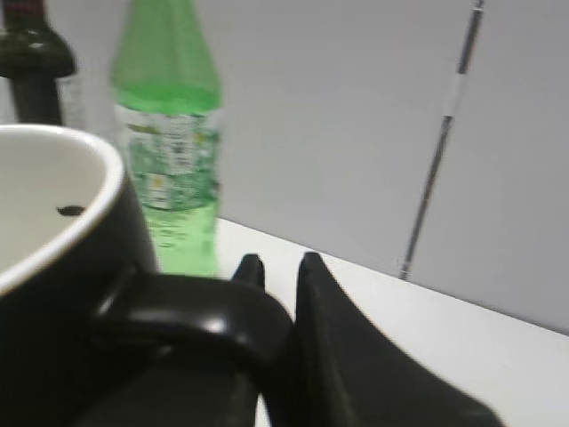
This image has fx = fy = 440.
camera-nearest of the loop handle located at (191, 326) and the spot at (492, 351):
loop handle located at (191, 326)
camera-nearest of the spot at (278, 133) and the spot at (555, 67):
spot at (555, 67)
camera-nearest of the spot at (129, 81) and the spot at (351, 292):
spot at (129, 81)
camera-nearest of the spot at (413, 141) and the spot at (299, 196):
spot at (413, 141)
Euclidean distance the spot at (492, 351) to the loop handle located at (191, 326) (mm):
302
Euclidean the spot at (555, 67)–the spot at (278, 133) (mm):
201
